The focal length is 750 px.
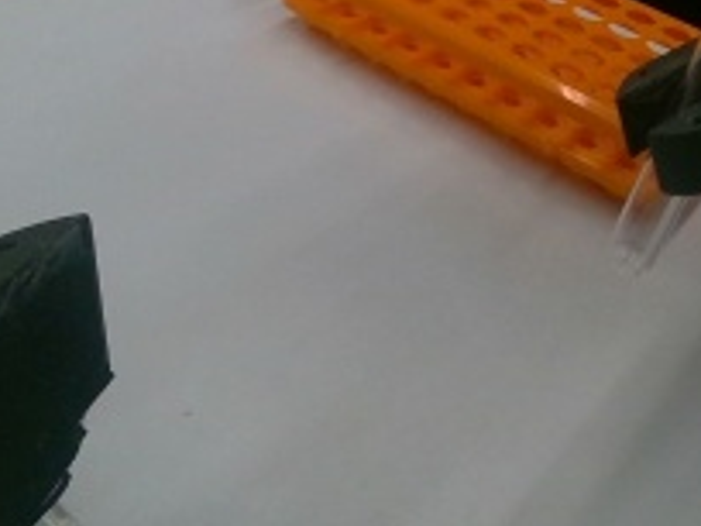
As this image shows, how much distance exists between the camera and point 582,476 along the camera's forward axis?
25.2cm

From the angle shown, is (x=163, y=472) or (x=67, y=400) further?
(x=163, y=472)

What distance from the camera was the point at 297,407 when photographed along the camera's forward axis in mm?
257

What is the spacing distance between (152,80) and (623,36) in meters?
0.25

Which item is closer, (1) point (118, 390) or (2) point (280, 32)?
(1) point (118, 390)

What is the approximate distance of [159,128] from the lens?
0.35m

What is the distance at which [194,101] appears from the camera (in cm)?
37.1

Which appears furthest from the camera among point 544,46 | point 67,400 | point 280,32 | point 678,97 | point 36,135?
point 280,32

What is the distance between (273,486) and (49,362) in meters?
0.17

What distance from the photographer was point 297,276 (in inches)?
11.75

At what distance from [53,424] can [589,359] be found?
244mm

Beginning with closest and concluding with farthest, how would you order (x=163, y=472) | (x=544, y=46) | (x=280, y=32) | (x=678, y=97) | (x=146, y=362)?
(x=678, y=97), (x=163, y=472), (x=146, y=362), (x=544, y=46), (x=280, y=32)

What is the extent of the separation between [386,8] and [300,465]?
240 millimetres

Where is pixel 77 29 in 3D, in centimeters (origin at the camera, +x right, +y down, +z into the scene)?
(-14.9, -12.8, 40.4)

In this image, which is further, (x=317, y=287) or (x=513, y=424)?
(x=317, y=287)

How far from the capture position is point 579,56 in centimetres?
36.3

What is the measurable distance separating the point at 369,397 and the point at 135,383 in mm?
80

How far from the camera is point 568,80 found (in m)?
0.34

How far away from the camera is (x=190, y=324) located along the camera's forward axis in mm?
276

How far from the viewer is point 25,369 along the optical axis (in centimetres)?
7.5

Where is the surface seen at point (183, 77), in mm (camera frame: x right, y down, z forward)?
(-86, -96, 385)

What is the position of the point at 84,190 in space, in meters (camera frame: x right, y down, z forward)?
(-0.112, -0.031, 0.317)

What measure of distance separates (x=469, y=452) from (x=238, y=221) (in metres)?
0.14
